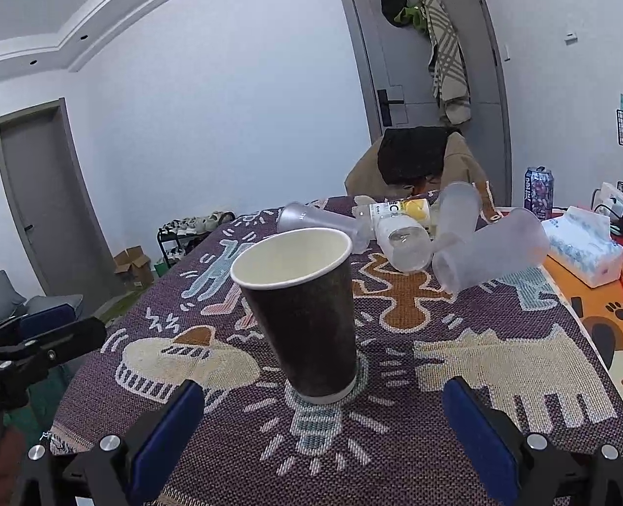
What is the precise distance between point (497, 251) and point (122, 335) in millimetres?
550

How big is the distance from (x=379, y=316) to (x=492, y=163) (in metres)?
1.79

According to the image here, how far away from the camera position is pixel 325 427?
0.22m

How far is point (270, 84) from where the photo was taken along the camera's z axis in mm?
1734

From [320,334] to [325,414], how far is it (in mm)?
89

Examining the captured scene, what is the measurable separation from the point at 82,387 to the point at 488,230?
593 millimetres

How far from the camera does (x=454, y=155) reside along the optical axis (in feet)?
2.96

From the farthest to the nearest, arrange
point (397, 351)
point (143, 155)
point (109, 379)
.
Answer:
1. point (143, 155)
2. point (109, 379)
3. point (397, 351)

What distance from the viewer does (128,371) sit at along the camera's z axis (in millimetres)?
328

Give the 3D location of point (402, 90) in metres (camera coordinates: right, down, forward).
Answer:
(0.530, -1.001, 1.578)

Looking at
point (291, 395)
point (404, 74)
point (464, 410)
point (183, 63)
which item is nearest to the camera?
point (464, 410)

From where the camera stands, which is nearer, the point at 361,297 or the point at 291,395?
the point at 291,395

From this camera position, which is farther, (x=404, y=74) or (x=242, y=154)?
(x=242, y=154)

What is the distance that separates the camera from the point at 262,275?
0.23m

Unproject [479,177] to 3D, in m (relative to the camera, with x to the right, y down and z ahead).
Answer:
(0.545, -0.265, 0.866)

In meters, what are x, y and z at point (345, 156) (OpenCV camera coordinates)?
(0.209, -0.617, 1.857)

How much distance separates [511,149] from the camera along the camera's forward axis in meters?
1.53

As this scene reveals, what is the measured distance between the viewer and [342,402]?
240 millimetres

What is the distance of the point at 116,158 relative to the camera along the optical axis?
2.15m

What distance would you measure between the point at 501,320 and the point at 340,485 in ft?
0.79

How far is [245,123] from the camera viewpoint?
1875 millimetres

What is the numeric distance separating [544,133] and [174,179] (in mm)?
2437
